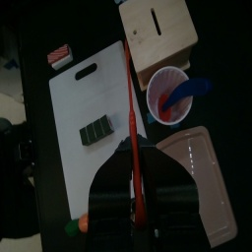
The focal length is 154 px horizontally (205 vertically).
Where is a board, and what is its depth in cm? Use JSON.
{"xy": [88, 94], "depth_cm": 50.9}
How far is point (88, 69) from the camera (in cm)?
52.0
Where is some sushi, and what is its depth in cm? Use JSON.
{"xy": [97, 131], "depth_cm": 44.4}
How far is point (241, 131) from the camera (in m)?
0.402
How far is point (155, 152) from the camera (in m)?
0.105
